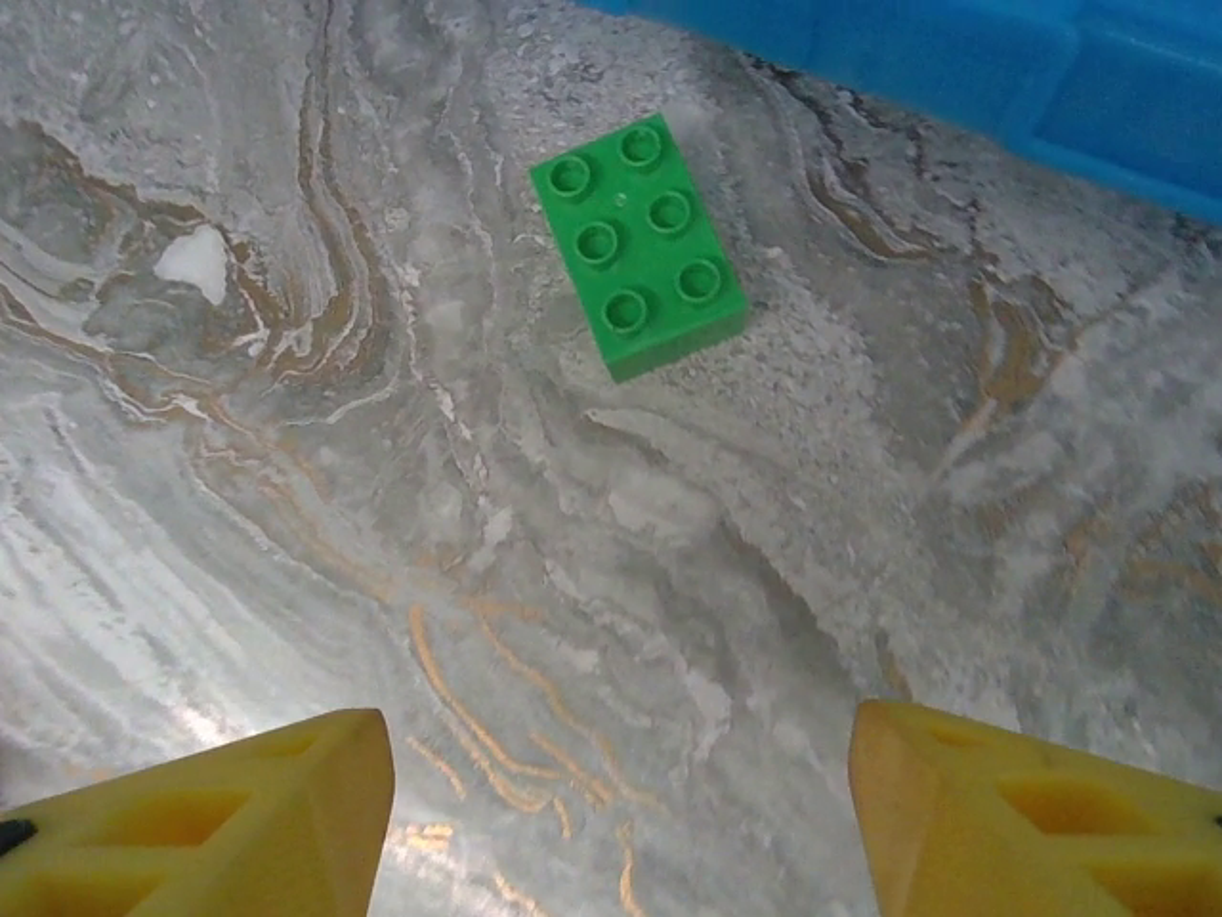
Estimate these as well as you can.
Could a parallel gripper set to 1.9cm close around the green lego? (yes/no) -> no
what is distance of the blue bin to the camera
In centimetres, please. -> 12.6
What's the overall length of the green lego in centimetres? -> 5.0
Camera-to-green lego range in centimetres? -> 15.5
